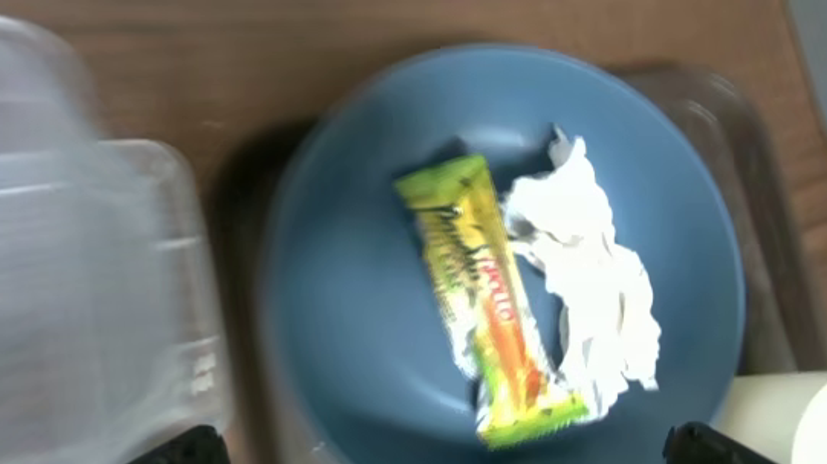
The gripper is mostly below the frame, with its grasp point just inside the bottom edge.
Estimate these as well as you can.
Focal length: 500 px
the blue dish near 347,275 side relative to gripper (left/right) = Left.
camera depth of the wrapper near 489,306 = 22 centimeters.
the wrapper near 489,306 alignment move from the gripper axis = Right 2 centimeters, down 4 centimeters.
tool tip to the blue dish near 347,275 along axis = 13 centimeters.
